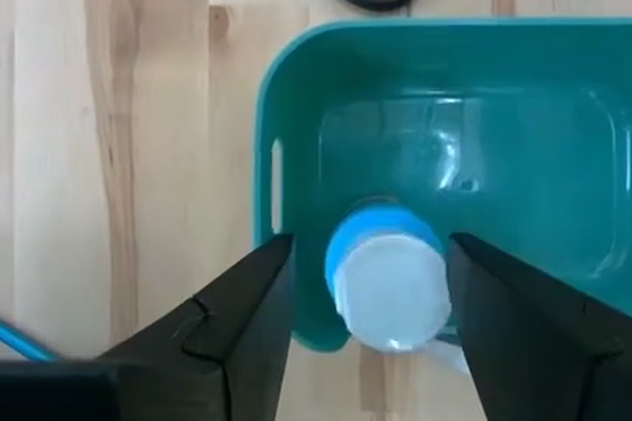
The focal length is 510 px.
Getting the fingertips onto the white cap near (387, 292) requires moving 3 millimeters right, 10 millimeters down and 0 millimeters forward.
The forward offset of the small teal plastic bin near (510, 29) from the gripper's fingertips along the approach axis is 67 millimeters.
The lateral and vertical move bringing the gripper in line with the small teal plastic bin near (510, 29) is 47 millimeters right and 41 millimeters up.
